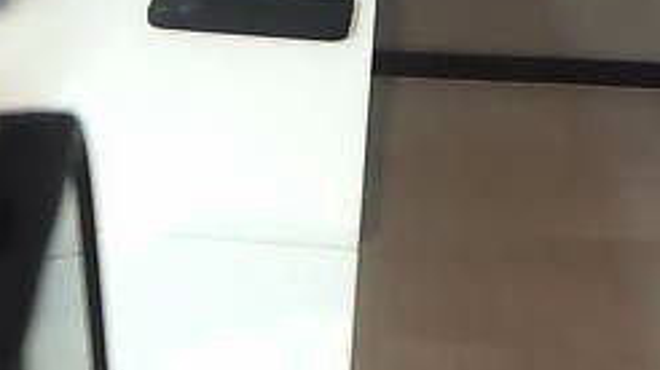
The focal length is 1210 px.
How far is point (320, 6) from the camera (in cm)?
100.2
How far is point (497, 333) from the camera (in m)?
1.860
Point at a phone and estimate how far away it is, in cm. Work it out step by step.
Location: (234, 6)
Edges: (152, 0), (352, 14)
Size in the image = sqrt((352 - 152)^2 + (14 - 0)^2) = 200 px
Real size ≈ 16.7 cm
Depth = focal length * real size / size in the image = 1210 * 16.7 / 200 = 101.0 cm
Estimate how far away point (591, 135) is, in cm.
228.8
